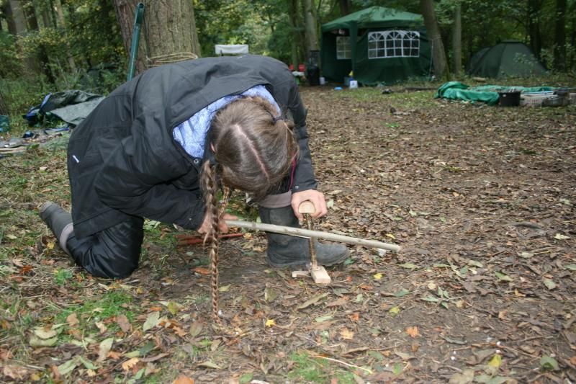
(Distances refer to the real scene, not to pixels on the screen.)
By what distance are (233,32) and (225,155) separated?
25.7 metres

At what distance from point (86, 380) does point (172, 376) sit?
36cm

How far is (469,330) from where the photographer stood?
217 cm

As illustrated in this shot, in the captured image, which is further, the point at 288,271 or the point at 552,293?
the point at 288,271

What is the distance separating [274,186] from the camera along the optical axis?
2.48 meters

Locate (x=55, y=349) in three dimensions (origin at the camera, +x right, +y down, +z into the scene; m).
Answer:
(-1.06, 0.72, 2.07)

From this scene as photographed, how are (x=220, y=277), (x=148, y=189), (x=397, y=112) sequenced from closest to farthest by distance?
(x=148, y=189), (x=220, y=277), (x=397, y=112)

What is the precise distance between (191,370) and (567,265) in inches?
83.8

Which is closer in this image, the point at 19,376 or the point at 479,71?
the point at 19,376

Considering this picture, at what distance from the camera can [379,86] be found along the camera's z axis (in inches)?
585

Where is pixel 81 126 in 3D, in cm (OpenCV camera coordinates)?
(-115, -36, 252)

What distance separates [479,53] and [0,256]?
53.0 feet

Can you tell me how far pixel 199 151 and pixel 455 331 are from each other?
1.48 m

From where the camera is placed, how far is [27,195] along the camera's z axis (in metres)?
3.90

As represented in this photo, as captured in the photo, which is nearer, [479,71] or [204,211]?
[204,211]

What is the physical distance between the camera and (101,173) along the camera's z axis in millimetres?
2195

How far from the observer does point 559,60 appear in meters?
16.4

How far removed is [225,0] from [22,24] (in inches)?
282

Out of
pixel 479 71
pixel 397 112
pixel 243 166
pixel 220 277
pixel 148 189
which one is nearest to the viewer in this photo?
pixel 243 166

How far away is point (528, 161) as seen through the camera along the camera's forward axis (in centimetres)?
457

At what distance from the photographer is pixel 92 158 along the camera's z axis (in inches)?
94.7

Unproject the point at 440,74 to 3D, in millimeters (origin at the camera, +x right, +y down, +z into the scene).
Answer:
(4680, -3607, 13930)

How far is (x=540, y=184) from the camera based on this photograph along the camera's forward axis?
152 inches
